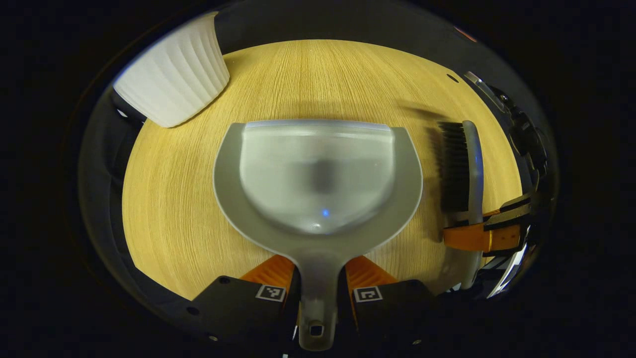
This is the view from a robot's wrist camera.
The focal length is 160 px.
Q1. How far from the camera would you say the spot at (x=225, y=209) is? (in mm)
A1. 114

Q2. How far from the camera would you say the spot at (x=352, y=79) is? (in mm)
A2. 205

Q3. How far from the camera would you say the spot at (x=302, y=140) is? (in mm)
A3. 158

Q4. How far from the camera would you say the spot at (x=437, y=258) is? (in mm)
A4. 140

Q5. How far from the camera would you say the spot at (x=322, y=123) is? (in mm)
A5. 154

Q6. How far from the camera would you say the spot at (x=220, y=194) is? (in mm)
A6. 119

